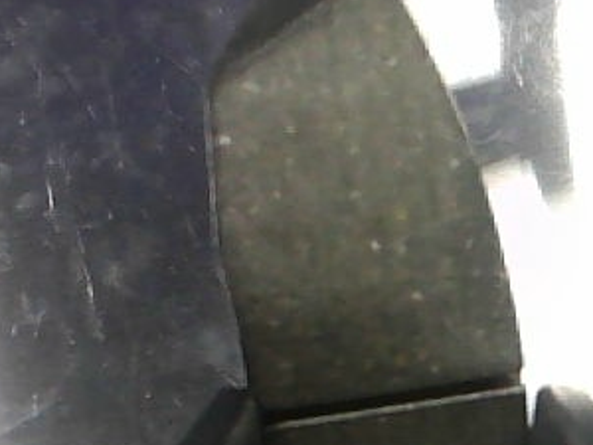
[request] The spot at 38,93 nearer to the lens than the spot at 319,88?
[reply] Nope
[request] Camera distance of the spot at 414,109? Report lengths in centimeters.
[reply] 11.7
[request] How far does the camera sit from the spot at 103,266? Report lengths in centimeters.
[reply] 28.2
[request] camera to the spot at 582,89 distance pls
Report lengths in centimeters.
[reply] 31.3
